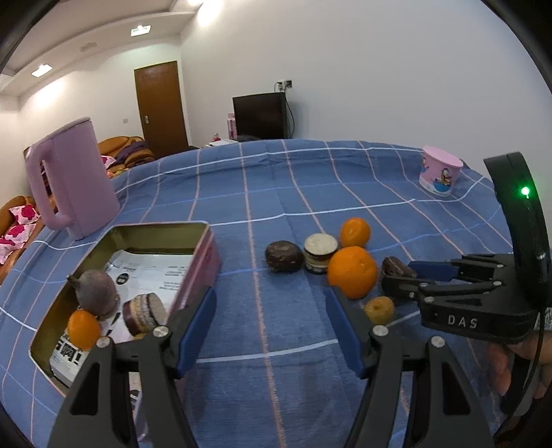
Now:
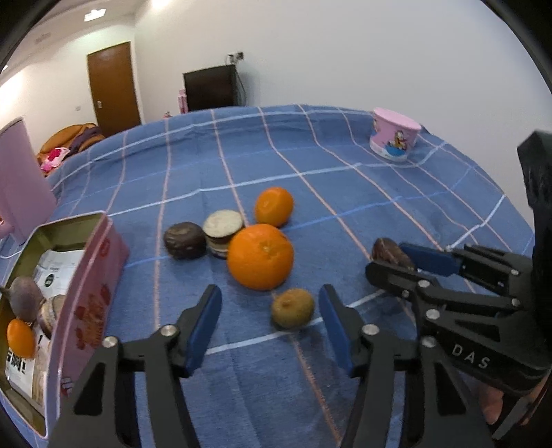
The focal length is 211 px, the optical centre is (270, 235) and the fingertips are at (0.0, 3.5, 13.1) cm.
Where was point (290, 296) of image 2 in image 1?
[379, 301]
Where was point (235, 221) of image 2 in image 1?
[331, 242]
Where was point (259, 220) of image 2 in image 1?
[345, 243]
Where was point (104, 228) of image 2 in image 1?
[208, 237]
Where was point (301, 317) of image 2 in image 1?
[386, 317]
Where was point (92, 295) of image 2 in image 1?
[196, 297]
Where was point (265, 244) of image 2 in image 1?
[361, 261]
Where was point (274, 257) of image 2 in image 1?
[367, 272]
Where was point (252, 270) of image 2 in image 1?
[351, 281]
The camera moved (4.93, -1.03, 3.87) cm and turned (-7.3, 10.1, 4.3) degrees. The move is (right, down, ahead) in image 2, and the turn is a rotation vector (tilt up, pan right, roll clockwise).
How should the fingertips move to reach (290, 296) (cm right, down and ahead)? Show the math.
In image 1: (379, 301)
Lens distortion: too large to triangulate
Depth by eye ≈ 12.3 cm
Right of the camera = (x − centre x) × depth / focal length = (290 − 270) × 12.3 / 211 = 1.2 cm
Down from the camera = (y − centre y) × depth / focal length = (296 − 235) × 12.3 / 211 = 3.6 cm
Offset = (right, down, depth) − fingertips = (1.2, 3.6, 12.3) − (0.0, 3.5, 13.1) = (1.2, 0.1, -0.8) cm
If I closed now, would that point be between the fingertips? yes
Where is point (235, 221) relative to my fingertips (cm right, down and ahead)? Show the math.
In image 1: (331, 242)
Lens distortion: small
With the camera's turn undone = (331, 242) rotated by (7.3, -10.1, -4.3) degrees = (292, 212)
Shift in x = 292 − 235 = 57 px
Pixels from centre = 292 − 270 = 22 px
Depth = (focal length × move right − pixels from centre × move ahead) / shift = (211 × 4.93 − 22 × 3.87) / 57 = (1040.23 − 85.14) / 57 = 955.09 / 57 = 16.8 cm
Right of the camera = (x − centre x) × depth / focal length = (235 − 270) × 16.8 / 211 = -2.8 cm
Down from the camera = (y − centre y) × depth / focal length = (221 − 235) × 16.8 / 211 = -1.1 cm
Offset = (right, down, depth) − fingertips = (-2.8, -1.1, 16.8) − (0.0, 3.5, 13.1) = (-2.8, -4.6, 3.7) cm
If I closed now, would that point be between the fingertips? no
